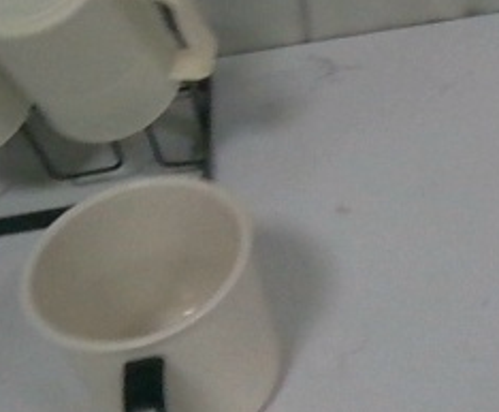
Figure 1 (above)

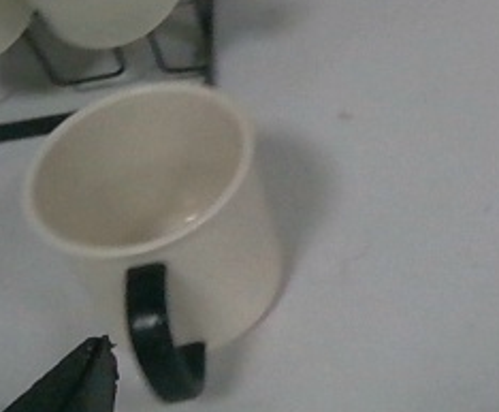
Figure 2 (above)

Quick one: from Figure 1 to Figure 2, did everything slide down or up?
up
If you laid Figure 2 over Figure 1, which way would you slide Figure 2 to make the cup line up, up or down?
down
